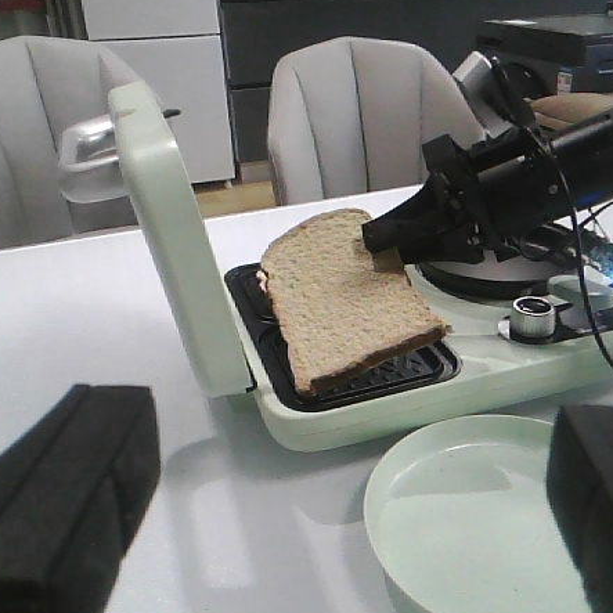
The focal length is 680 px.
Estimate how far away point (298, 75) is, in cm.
140.0
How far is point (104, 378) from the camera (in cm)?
59.1
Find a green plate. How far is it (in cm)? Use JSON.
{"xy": [464, 537], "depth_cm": 41.7}
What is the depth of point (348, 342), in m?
0.45
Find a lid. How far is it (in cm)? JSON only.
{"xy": [163, 198], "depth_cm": 34.9}
